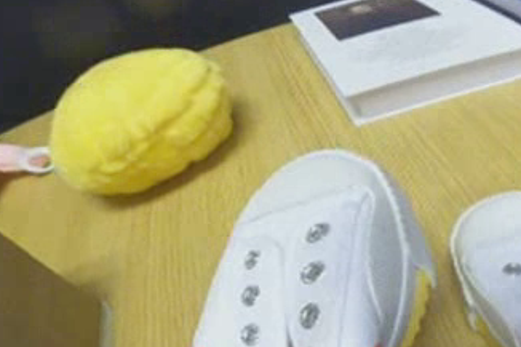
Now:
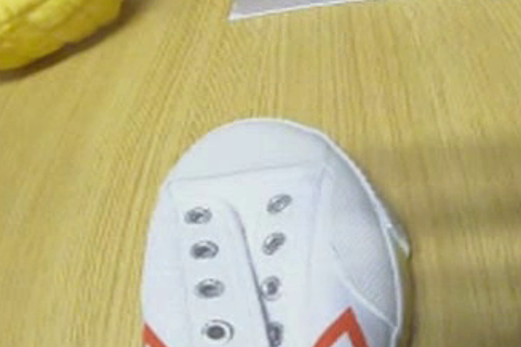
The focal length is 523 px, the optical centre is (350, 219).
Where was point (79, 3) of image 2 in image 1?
[209, 118]
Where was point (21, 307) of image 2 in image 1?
out of view
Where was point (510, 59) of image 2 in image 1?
out of view
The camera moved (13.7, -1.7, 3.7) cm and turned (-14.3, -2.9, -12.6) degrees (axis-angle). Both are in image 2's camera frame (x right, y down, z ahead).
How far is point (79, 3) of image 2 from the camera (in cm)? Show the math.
Same point in image 1: (209, 118)
Lens distortion: too large to triangulate
Depth by eye: about 30.7 cm
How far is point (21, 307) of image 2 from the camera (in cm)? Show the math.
Same point in image 1: out of view, so can't triangulate
Depth by eye: about 21.7 cm
